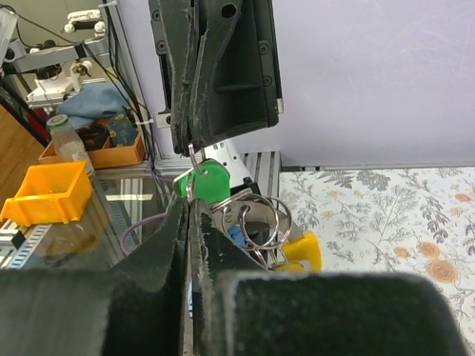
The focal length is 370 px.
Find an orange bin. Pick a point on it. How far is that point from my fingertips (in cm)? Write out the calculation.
Where the fingertips would meet: at (191, 205), depth ~ 14.9 cm
Orange bin: at (47, 202), depth ~ 74.1 cm
Ahead = object depth - fingertip depth = 74.1 - 14.9 = 59.2 cm
Right of the fingertips ~ -29.0 cm
Down from the fingertips ~ 6.9 cm
Straight-line distance = sqrt(ahead**2 + right**2 + down**2) = sqrt(59.2**2 + (-29.0)**2 + 6.9**2) = 66.3 cm
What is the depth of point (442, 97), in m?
0.694
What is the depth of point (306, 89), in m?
0.747
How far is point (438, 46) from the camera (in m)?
0.645
